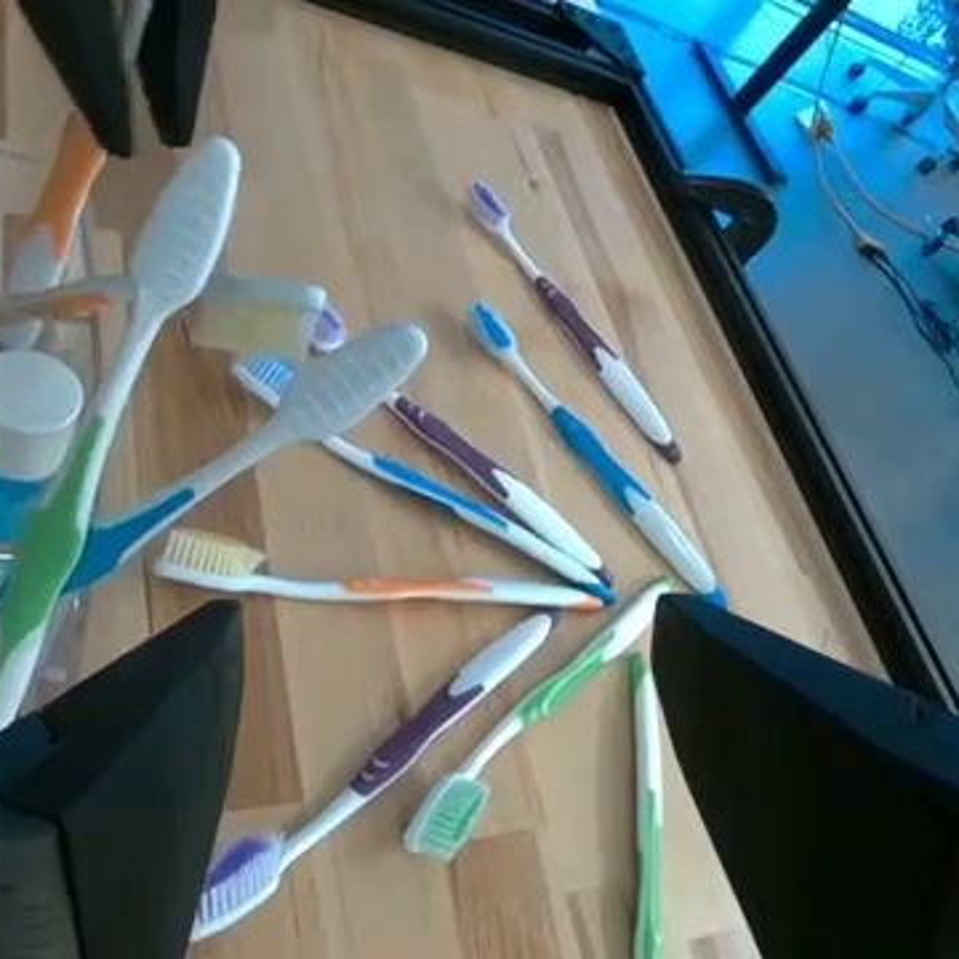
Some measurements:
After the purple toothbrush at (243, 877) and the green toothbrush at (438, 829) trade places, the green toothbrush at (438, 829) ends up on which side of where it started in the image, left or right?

Left

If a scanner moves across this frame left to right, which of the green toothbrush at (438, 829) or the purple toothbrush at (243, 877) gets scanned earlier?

The purple toothbrush

